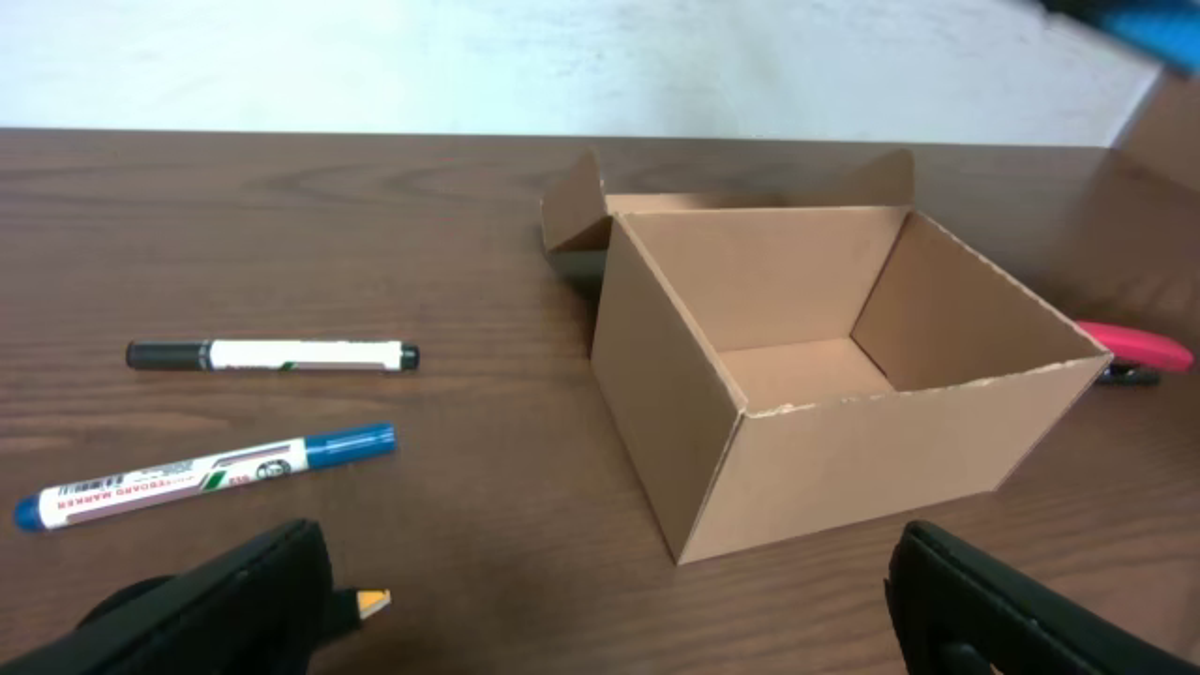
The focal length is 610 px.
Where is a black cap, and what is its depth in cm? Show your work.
Location: (147, 355)
Edge pixels: (126, 356), (207, 356)
Apparent span = 207 − 126 = 81 px
True span ≈ 3.8 cm
Depth = focal length × true span ÷ apparent span = 610 × 3.8 ÷ 81 = 28.6 cm
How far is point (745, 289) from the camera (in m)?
0.35
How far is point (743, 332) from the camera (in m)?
0.38
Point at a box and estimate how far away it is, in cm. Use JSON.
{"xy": [839, 374], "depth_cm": 38.5}
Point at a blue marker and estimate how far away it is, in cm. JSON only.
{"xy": [68, 505], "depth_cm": 23.5}
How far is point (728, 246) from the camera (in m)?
0.33
